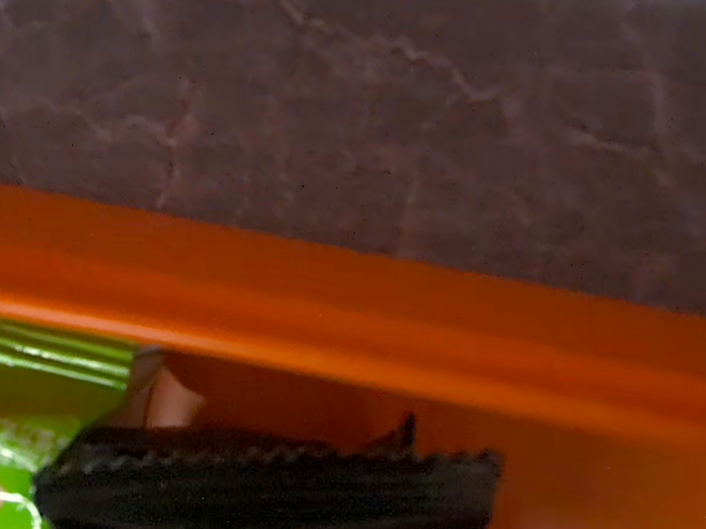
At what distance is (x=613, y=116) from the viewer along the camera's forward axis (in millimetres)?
108

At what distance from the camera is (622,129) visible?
0.108 meters

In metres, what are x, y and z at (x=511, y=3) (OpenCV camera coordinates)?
(0.022, -0.035, 0.106)

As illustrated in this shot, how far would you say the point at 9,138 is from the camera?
0.107m

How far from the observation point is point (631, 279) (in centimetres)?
11.0

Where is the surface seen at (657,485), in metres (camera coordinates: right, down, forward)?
(0.048, 0.034, 0.112)

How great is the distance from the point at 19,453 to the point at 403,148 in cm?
7.0

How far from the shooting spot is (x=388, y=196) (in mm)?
109

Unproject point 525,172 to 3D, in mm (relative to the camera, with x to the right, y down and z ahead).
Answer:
(25, -12, 109)

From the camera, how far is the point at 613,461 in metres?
0.111

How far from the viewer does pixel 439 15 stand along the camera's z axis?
0.348 feet

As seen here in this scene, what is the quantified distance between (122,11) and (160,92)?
1.3 centimetres

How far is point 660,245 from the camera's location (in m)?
0.110

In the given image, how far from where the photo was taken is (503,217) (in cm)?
10.9
